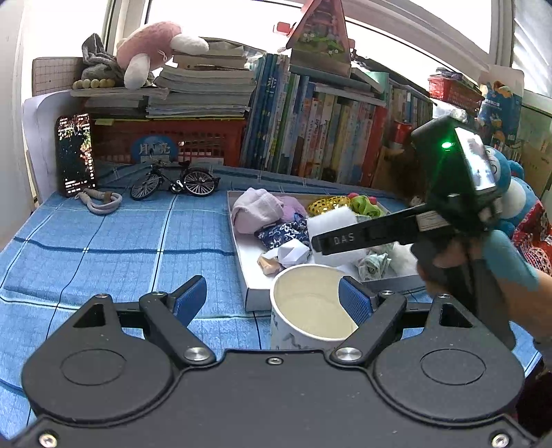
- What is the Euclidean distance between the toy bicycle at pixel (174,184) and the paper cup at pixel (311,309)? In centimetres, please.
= 37.9
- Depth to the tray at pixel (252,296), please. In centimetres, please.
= 24.7
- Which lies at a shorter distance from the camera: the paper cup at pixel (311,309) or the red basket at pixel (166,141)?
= paper cup
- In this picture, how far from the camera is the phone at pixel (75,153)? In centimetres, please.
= 38.5
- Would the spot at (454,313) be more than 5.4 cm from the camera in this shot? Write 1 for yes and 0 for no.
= 1
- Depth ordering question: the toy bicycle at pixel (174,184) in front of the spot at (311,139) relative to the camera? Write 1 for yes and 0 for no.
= 1
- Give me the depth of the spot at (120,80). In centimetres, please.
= 42.1
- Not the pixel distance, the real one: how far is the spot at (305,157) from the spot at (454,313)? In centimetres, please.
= 59.7
